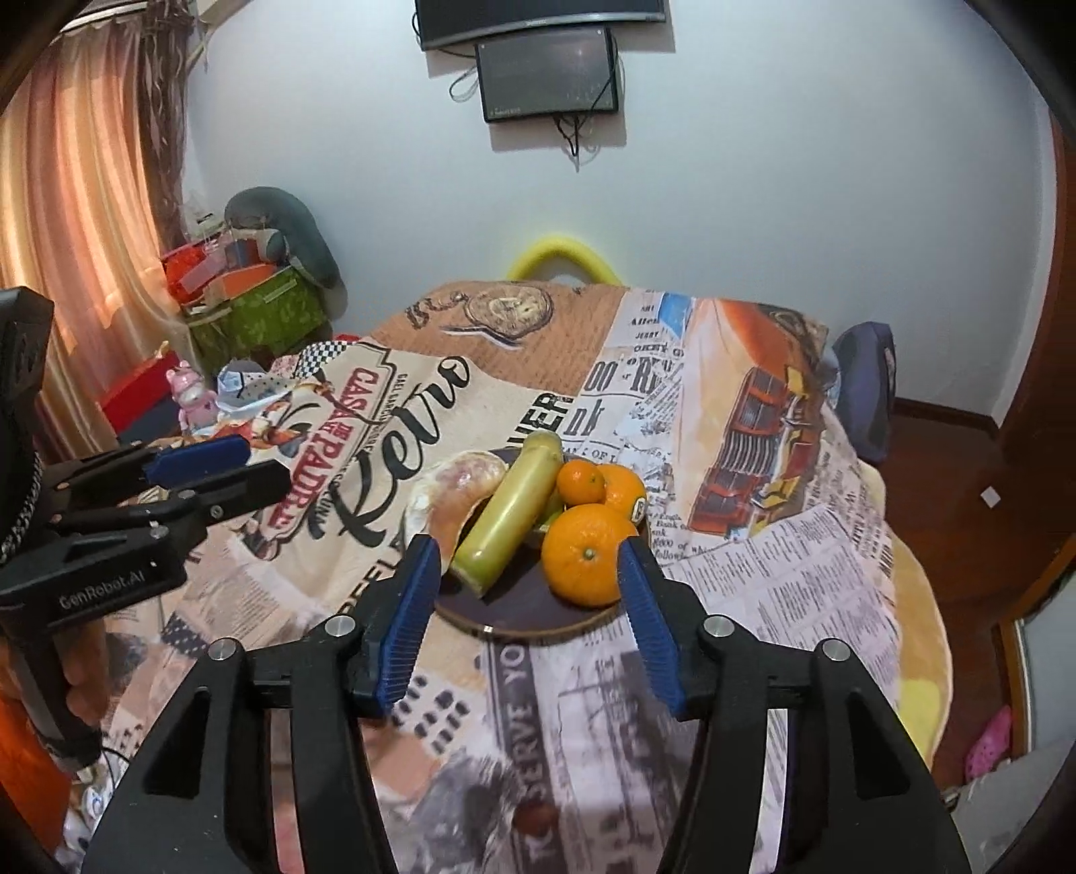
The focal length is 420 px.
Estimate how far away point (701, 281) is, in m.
1.18
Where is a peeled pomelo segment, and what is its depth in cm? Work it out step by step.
Pixel: (446, 496)
Edges: (416, 481), (471, 515)
Size in pixels = √((471 − 416)² + (515 − 481)²) = 65 px
Physical size ≈ 4.6 cm
Depth = focal length × physical size ÷ size in pixels = 420 × 4.6 ÷ 65 = 29.7 cm
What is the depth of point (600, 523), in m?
0.25
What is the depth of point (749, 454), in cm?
36.4
